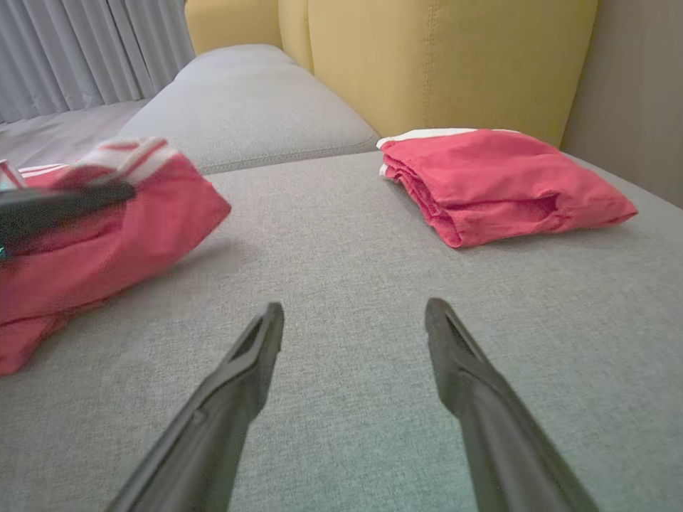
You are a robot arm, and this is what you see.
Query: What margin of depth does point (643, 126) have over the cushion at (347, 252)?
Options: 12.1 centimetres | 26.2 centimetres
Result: 26.2 centimetres
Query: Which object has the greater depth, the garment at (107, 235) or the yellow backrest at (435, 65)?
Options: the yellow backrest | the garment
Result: the yellow backrest
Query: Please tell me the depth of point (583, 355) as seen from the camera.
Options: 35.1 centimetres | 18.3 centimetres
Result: 18.3 centimetres
